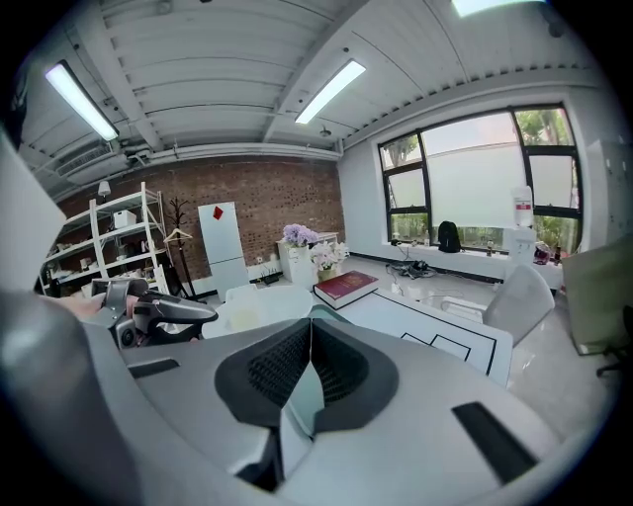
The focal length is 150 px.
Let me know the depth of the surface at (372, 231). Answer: Estimated at 328 centimetres.
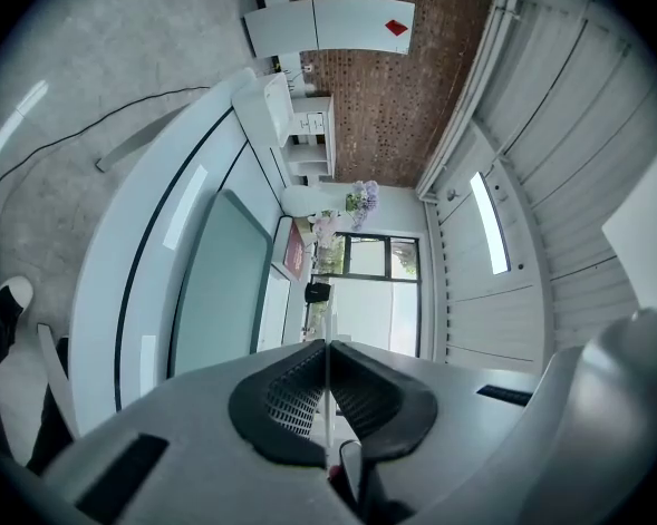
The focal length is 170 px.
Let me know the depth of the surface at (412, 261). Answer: Estimated at 327 centimetres.
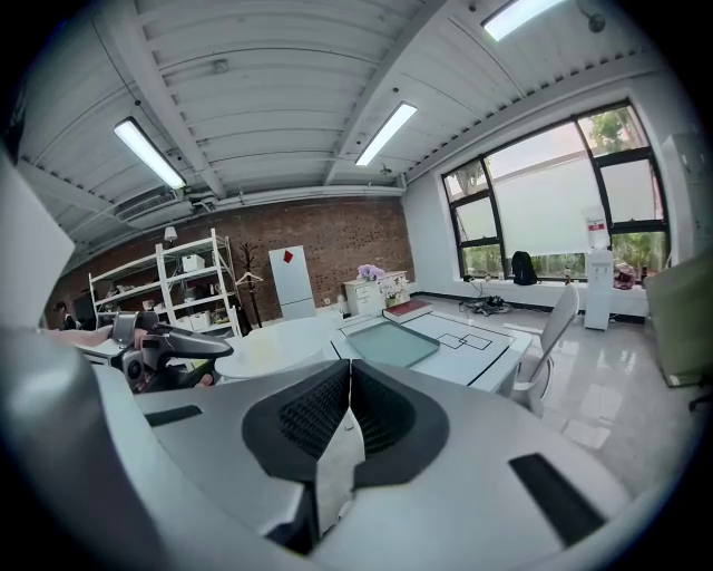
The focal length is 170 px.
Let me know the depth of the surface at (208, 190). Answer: Estimated at 224 centimetres.
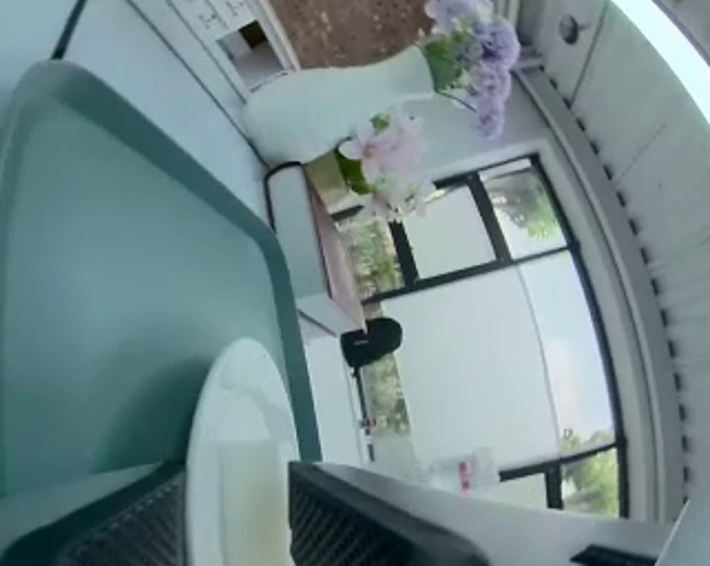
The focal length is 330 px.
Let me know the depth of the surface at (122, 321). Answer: Estimated at 11 centimetres.
